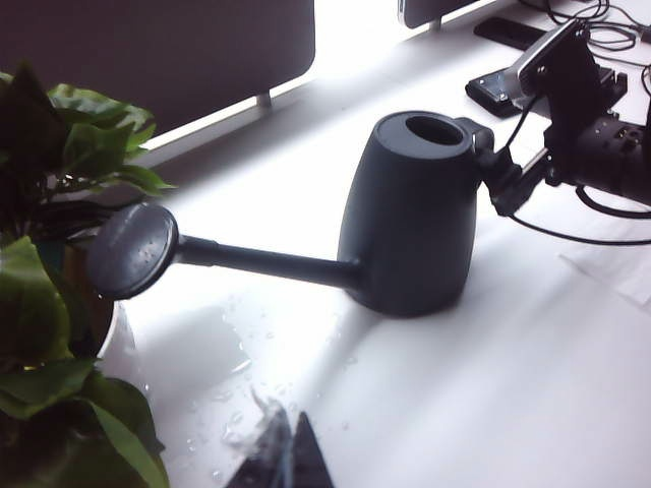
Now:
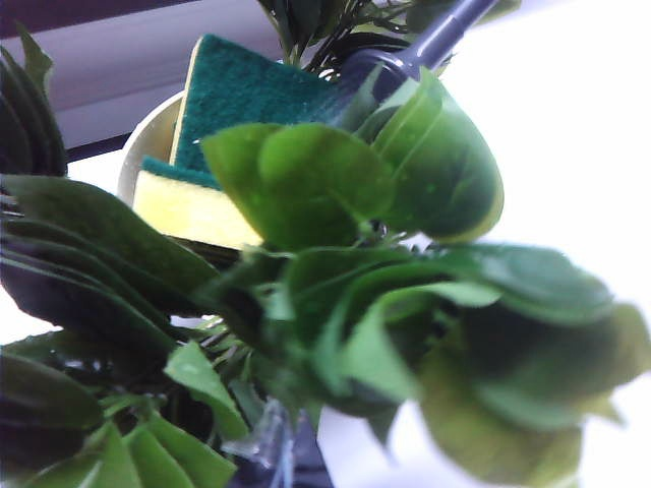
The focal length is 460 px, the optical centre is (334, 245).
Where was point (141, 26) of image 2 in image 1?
out of view
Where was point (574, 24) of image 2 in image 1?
[328, 138]
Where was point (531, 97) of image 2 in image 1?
[299, 200]
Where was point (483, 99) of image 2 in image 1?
[261, 212]
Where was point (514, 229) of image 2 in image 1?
[295, 308]
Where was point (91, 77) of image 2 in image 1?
out of view
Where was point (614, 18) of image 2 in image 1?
[359, 124]
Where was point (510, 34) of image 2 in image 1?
[277, 158]
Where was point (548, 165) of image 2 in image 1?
[319, 248]
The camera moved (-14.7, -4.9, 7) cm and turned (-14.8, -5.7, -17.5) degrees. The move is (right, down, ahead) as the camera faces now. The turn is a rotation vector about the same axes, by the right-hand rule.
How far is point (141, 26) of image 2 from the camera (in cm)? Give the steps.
Match in image 1: out of view, so can't triangulate
Estimated depth ≈ 46.6 cm
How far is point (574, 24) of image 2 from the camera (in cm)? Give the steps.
Match in image 1: (328, 138)
Lens distortion: small
With the camera's turn undone = (328, 138) rotated by (14.8, 5.7, 17.5) degrees = (431, 13)
Shift in x = 431 − 574 = -143 px
Pixels from centre = 431 − 334 = 97 px
Depth = (focal length × move right − pixels from centre × move ahead) ÷ shift = (460 × (-14.7) − 97 × 7) ÷ (-143) = (-6762 − 679) ÷ (-143) = -7441 ÷ (-143) = 52.0 cm
